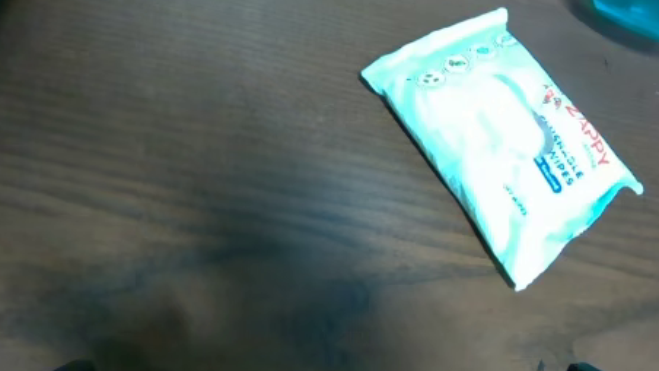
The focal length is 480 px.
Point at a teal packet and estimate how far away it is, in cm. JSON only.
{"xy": [534, 174], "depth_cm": 20.3}
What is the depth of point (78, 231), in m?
0.183
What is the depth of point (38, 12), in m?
0.216
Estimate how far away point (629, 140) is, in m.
0.272
